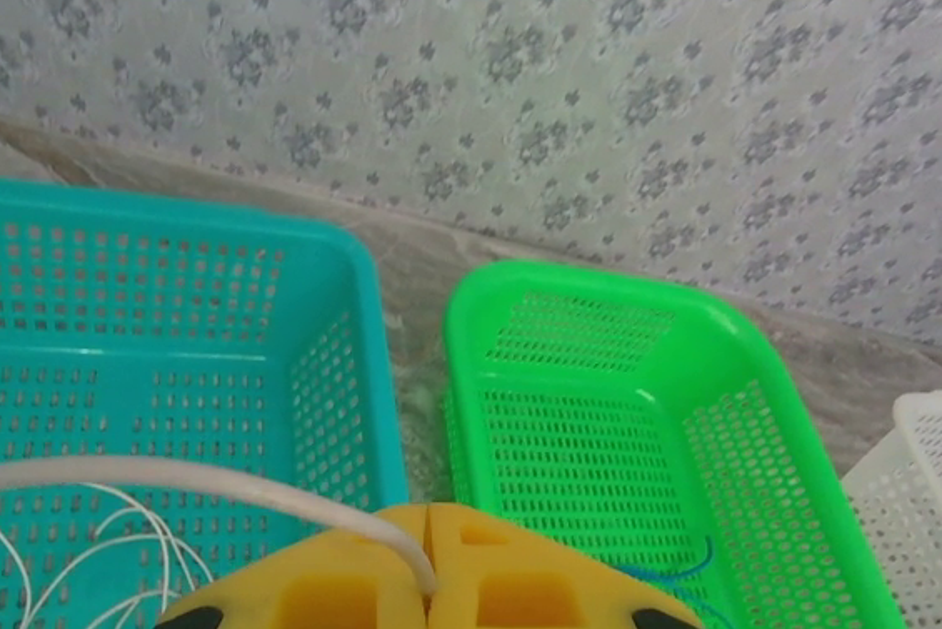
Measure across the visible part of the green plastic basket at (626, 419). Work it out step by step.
True size ~ 31.3 cm
Edges: (450, 306), (893, 600)
Size in pixels = sqrt((893 - 450)**2 + (600 - 306)**2) = 532 px
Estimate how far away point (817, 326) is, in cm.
68.6
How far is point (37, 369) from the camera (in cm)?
37.9
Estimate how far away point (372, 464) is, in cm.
31.6
